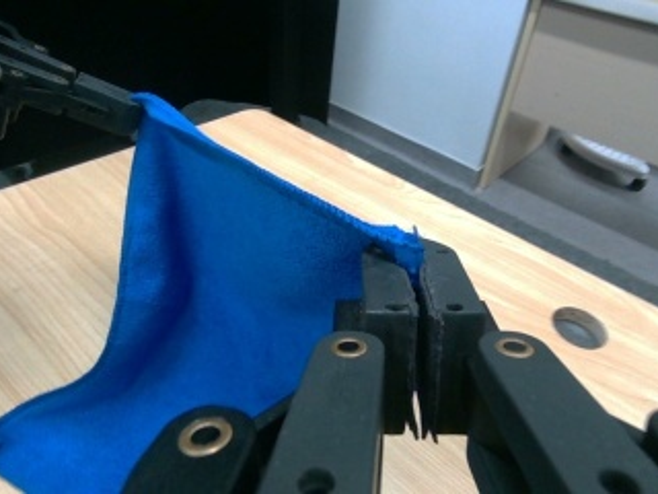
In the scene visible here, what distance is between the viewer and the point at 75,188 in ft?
1.711

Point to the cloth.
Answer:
[229, 299]

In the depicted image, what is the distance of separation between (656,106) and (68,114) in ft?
4.604

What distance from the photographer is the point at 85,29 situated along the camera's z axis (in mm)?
1280

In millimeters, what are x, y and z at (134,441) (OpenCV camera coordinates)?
(-119, 120, 284)

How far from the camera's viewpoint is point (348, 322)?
3.53 inches

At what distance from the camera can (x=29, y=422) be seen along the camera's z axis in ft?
1.000

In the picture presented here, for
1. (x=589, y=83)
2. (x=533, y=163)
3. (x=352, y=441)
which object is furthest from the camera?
(x=533, y=163)

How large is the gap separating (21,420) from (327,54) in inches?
60.61

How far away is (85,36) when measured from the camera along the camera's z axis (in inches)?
50.70

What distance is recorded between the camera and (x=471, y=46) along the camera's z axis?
56.00 inches

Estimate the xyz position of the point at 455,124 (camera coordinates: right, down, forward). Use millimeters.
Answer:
(465, -448, 1603)

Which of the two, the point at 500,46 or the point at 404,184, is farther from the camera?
the point at 500,46

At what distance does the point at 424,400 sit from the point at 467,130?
1.631 metres

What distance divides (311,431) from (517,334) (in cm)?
3.7

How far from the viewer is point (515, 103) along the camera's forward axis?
1.440 m

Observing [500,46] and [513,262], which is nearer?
[513,262]

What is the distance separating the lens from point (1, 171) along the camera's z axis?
4.780ft
